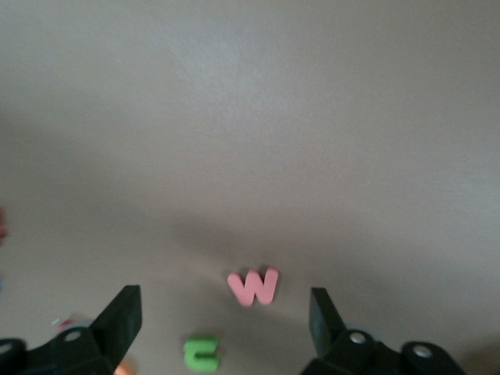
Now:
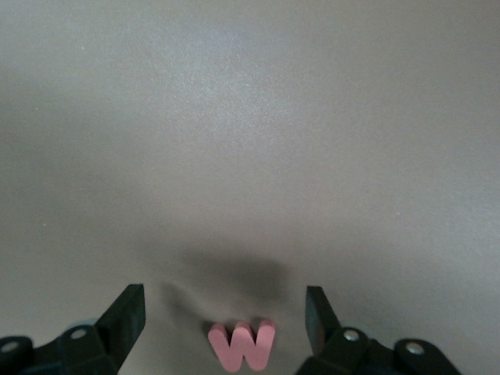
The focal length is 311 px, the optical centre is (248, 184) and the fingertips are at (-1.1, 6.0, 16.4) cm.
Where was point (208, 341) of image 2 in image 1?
[227, 283]
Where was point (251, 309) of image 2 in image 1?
[259, 259]
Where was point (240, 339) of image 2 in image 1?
[252, 281]
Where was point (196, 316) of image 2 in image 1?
[217, 266]
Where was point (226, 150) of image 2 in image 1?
[236, 139]
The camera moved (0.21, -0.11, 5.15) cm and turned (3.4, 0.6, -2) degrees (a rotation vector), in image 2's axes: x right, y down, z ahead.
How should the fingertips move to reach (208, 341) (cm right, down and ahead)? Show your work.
Same point in image 1: (227, 283)
Lens distortion: small
With the camera's turn undone = (227, 283) rotated by (-3.4, -0.6, 2) degrees = (219, 303)
Disparity in y = 303 - 341 = -38 px
Pixels from centre = 303 - 184 = 119 px
Depth = (focal length * move down - pixels from centre * move ahead) / disparity = (311 * (-0.11) - 119 * 5.15) / (-38) = (-34.21 - 612.85) / (-38) = -647.06 / (-38) = 17.0 cm
Right of the camera = (x - centre x) * depth / focal length = (208 - 248) * 17.0 / 311 = -2.2 cm
Down from the camera = (y - centre y) * depth / focal length = (341 - 184) * 17.0 / 311 = 8.6 cm
From the fingertips = (right, down, depth) - fingertips = (-2.2, 8.6, 17.0) - (-1.1, 6.0, 16.4) = (-1.1, 2.6, 0.6) cm
Would the fingertips close on that exact spot? no
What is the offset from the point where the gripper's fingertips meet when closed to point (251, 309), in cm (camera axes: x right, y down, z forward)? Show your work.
Same point in image 1: (259, 259)
Lens distortion: small
With the camera's turn undone = (259, 259) rotated by (-3.4, -0.6, 2) degrees = (253, 279)
Disparity in y = 279 - 309 = -30 px
Pixels from centre = 279 - 184 = 95 px
Depth = (focal length * move down - pixels from centre * move ahead) / disparity = (311 * (-0.11) - 95 * 5.15) / (-30) = (-34.21 - 489.25) / (-30) = -523.46 / (-30) = 17.4 cm
Right of the camera = (x - centre x) * depth / focal length = (251 - 248) * 17.4 / 311 = 0.2 cm
Down from the camera = (y - centre y) * depth / focal length = (309 - 184) * 17.4 / 311 = 7.0 cm
From the fingertips = (right, down, depth) - fingertips = (0.2, 7.0, 17.4) - (-1.1, 6.0, 16.4) = (1.3, 1.0, 1.0) cm
Would the fingertips close on that exact spot? maybe
